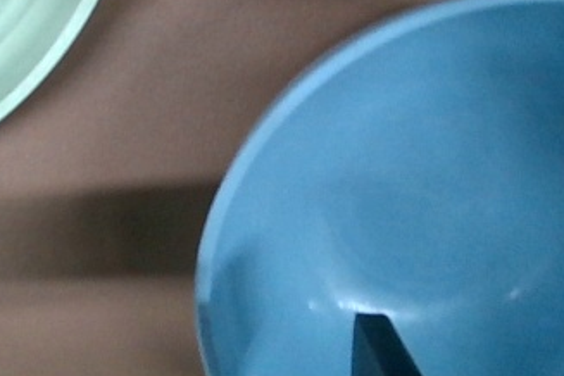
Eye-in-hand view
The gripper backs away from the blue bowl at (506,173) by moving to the left.
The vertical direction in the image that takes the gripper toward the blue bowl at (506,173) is up.
